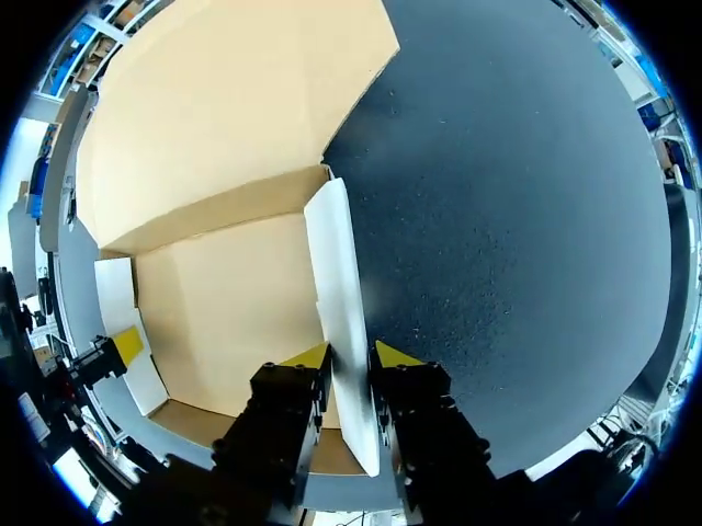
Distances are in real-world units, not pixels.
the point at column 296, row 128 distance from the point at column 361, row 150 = 3.9 cm.
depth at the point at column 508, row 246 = 10.5 cm.
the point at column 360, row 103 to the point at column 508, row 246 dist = 11.3 cm.
